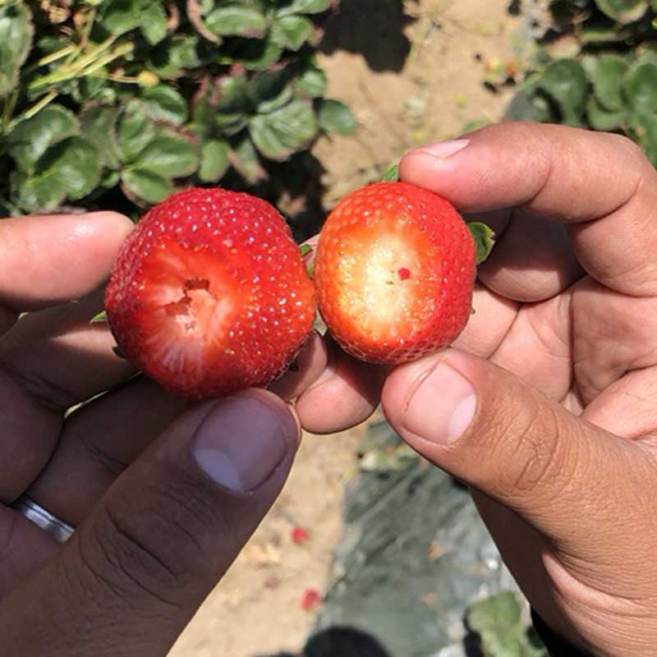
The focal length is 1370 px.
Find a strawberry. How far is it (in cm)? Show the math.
Location: (210, 294)
Edge pixels: (195, 397), (225, 190)
Span in pixels = sqrt((225 - 195)^2 + (397 - 190)^2) = 209 px
Physical span: about 3.4 cm
Depth = focal length * physical span / span in pixels = 1370 * 3.4 / 209 = 22.3 cm
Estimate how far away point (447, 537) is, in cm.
36.6
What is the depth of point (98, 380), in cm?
27.8
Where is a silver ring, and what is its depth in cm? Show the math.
Location: (43, 518)
Edge pixels: (16, 500), (70, 537)
Span in pixels = sqrt((70 - 16)^2 + (537 - 500)^2) = 65 px
Physical span: about 1.3 cm
Depth = focal length * physical span / span in pixels = 1370 * 1.3 / 65 = 27.4 cm
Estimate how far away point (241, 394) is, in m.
0.221
